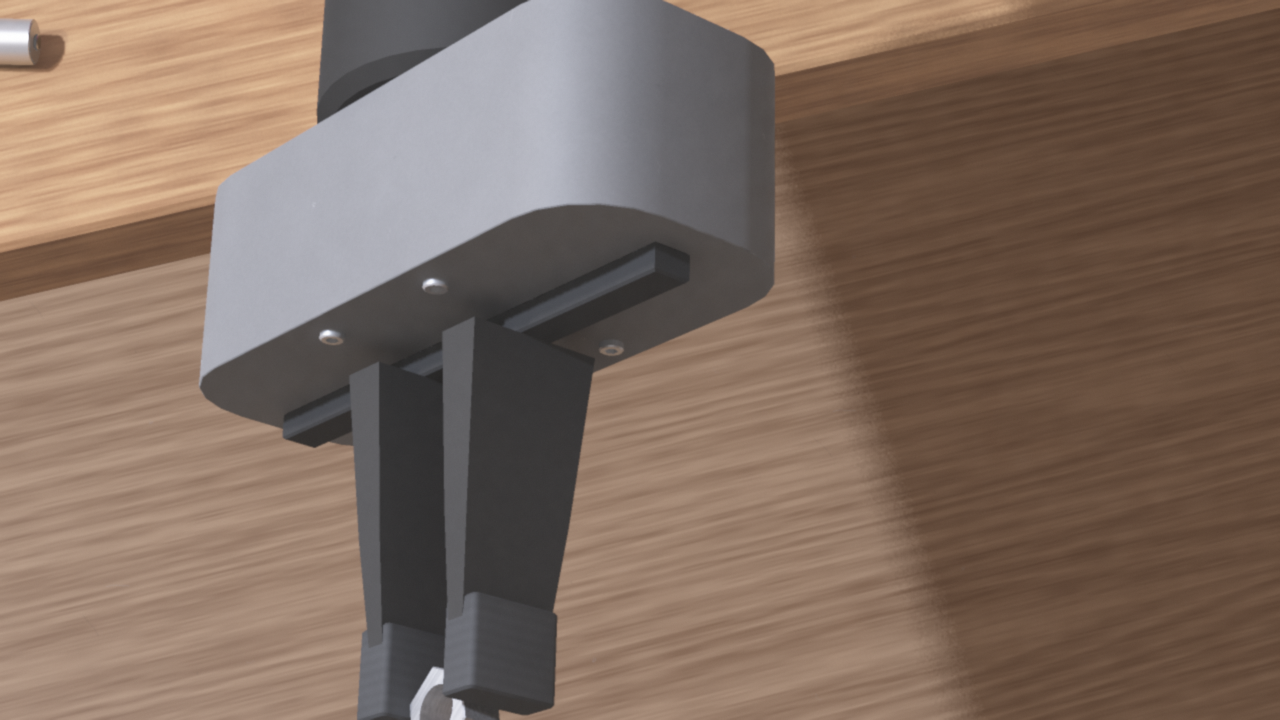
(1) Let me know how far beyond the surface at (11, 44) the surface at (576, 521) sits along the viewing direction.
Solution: About 0.89m
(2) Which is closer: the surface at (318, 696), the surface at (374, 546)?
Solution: The surface at (374, 546)
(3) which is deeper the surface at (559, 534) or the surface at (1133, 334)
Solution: The surface at (1133, 334)
